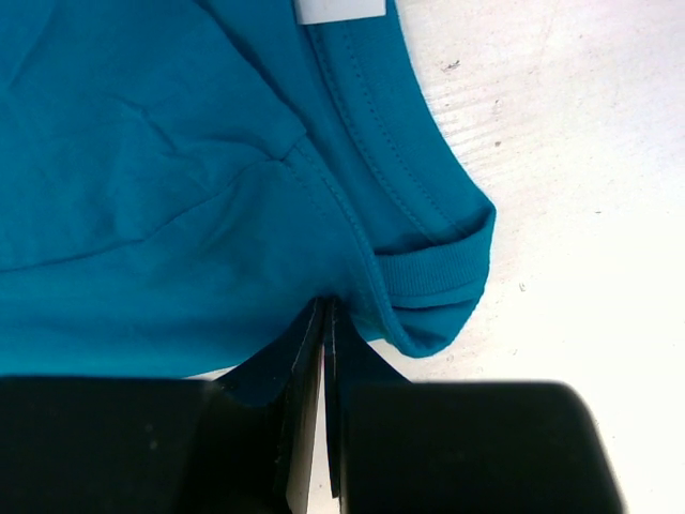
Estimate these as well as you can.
**How far away does the spot at x=242, y=314 sit from the point where this was shot? Roughly is fine.**
15 cm or so.

**Is it the spot at x=564, y=360 or the spot at x=569, y=157 that's closer to the camera?**
The spot at x=569, y=157 is nearer the lens.

**Check which of the spot at x=582, y=133 and the spot at x=128, y=353 is farther from the camera.**
The farther one is the spot at x=128, y=353.

**the depth at the spot at x=421, y=93? Roughly is fine.**
Estimated at 11 cm.

**is the spot at x=377, y=60 closer than 5.1 cm to the camera
(yes/no)**
no

